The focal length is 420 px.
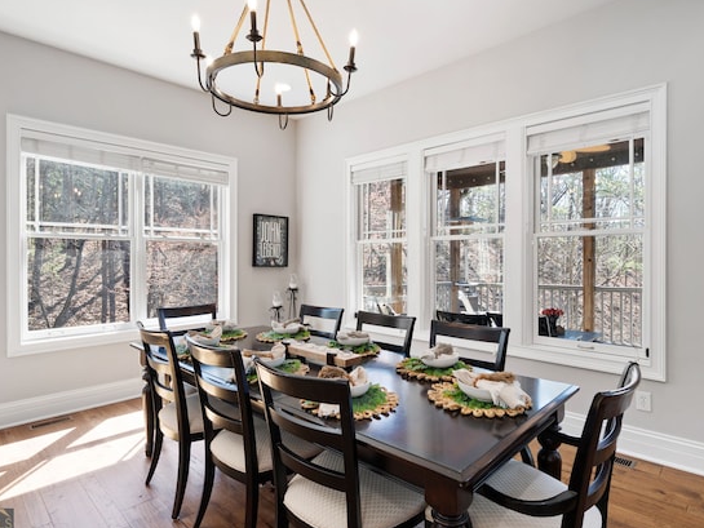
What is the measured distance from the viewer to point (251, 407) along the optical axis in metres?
1.74

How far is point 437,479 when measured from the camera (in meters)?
1.21

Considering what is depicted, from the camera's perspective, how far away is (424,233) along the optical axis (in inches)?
159

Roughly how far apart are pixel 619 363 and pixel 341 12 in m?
3.15

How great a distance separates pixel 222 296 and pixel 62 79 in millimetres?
2485

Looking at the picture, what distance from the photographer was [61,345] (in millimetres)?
3549

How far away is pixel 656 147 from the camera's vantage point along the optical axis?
9.09 ft

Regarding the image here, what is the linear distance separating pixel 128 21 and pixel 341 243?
279cm

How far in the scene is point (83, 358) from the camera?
3692 millimetres

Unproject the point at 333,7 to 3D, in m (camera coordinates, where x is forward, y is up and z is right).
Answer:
(2.93, 1.81, -0.13)

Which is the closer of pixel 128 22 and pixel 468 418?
pixel 468 418

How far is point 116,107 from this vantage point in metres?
3.84

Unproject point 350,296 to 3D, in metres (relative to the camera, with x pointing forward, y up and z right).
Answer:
(4.71, -0.36, -0.02)

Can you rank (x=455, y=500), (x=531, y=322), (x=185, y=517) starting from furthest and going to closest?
(x=531, y=322)
(x=185, y=517)
(x=455, y=500)

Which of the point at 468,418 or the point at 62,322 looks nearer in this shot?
the point at 468,418

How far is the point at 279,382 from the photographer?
4.67 ft

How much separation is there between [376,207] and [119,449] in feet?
10.5

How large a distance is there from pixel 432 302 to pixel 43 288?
3.49 meters

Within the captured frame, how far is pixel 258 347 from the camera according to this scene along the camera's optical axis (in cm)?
263

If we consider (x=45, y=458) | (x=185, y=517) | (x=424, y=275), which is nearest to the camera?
(x=185, y=517)

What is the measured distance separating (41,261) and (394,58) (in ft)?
11.6

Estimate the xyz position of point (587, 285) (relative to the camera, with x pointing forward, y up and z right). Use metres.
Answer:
(3.20, -0.17, 1.78)

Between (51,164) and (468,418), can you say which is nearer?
(468,418)
